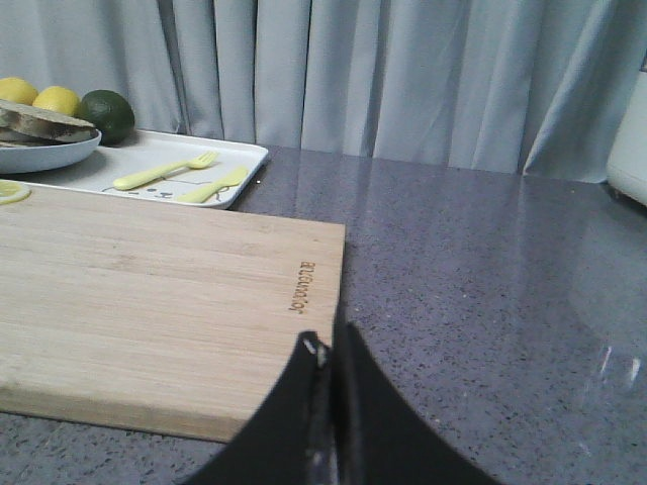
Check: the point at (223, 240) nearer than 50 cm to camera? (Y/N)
Y
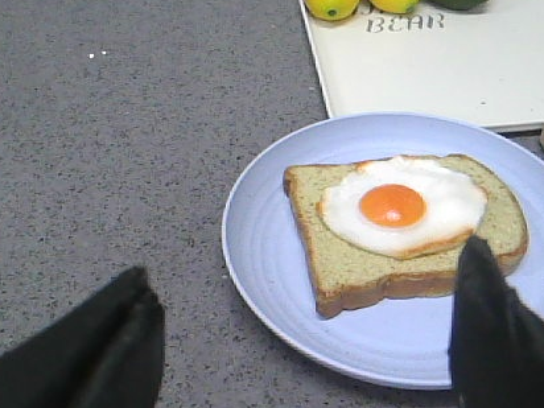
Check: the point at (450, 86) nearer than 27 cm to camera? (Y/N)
N
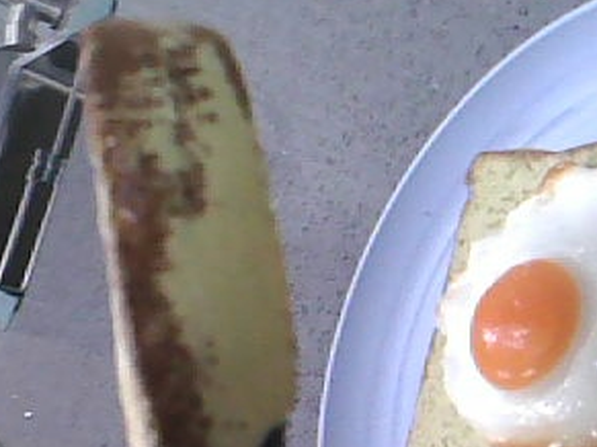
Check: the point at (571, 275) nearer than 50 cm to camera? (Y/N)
Y
